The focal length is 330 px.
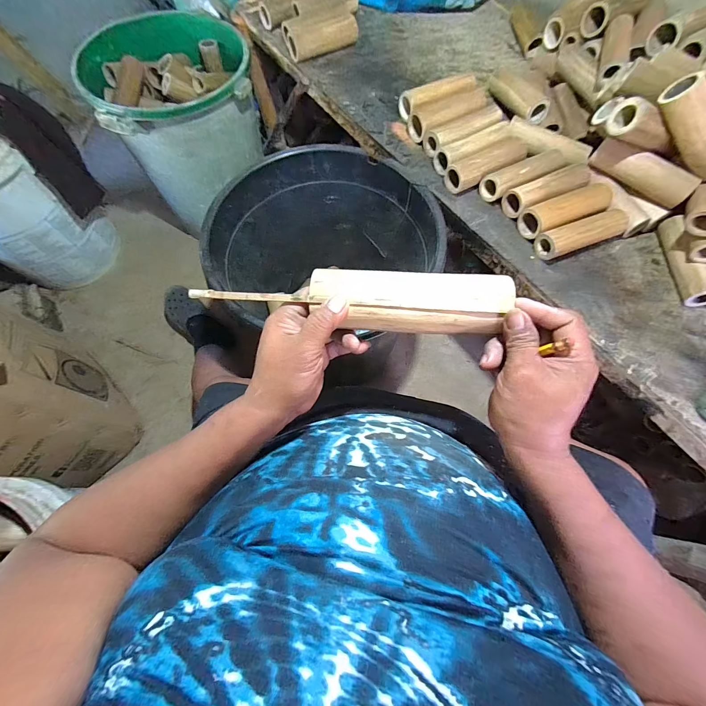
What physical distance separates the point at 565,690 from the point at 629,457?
2.871 ft

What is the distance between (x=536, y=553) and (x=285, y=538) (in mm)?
206

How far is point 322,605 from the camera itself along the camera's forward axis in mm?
206

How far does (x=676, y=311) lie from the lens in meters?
0.61

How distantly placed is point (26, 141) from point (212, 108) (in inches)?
20.04

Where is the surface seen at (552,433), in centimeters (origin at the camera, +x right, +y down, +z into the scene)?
(15.8, 6.3, 25.7)

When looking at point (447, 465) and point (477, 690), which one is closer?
point (477, 690)

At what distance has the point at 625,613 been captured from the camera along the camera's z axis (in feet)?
0.80

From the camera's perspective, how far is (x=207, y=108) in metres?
0.85

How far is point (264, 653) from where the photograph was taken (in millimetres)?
177

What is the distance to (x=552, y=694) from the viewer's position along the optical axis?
0.18 m

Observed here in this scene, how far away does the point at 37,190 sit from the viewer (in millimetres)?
927

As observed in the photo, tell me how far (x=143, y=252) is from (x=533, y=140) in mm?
1350

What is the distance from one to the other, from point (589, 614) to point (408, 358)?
871 mm

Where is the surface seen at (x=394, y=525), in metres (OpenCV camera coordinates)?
(0.032, 0.132, 0.248)

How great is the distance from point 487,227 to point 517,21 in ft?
2.55

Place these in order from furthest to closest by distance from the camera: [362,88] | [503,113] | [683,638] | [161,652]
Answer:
[362,88] → [503,113] → [683,638] → [161,652]

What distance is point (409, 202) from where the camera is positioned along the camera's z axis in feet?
2.40

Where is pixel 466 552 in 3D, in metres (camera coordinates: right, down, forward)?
(0.085, 0.148, 0.243)

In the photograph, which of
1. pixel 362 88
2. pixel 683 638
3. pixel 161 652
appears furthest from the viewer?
pixel 362 88

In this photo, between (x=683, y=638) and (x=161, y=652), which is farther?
(x=683, y=638)

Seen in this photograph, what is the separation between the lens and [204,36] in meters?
1.00

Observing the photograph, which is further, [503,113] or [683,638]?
[503,113]
